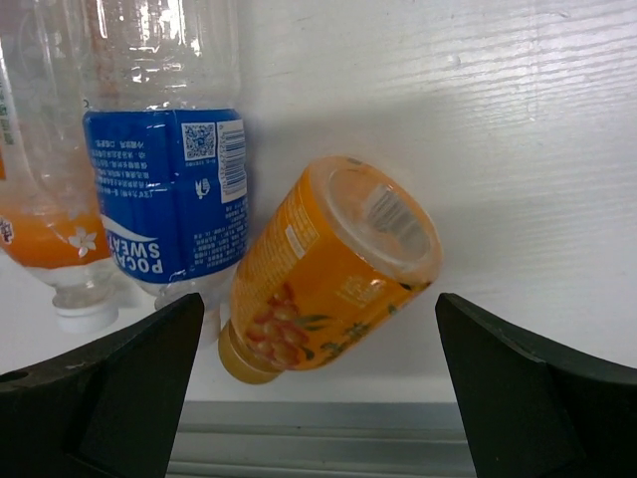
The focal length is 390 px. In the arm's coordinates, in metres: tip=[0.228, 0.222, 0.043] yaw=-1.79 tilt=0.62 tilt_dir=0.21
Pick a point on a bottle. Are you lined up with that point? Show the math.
Bottle: at (348, 249)
Going straight down, the gripper lands at: (318, 303)
Error right in the image: about 0.015 m
Error up in the image: about 0.027 m
Image right, in the arm's axes = (cos(yaw), sin(yaw)) = (cos(-1.79), sin(-1.79)) = (-0.217, -0.976)
Image up, in the arm's axes = (-sin(yaw), cos(yaw)) = (0.976, -0.217)
Move = error right * image right + error up * image up = 0.015 * (-0.217, -0.976) + 0.027 * (0.976, -0.217) = (0.023, -0.020) m
New position = tip + move = (0.228, 0.222) + (0.023, -0.020) = (0.251, 0.202) m
Distance to move = sqrt(0.023^2 + (-0.020)^2) = 0.030 m
Lined up (within 0.02 m)? 0.030 >= 0.02, so no
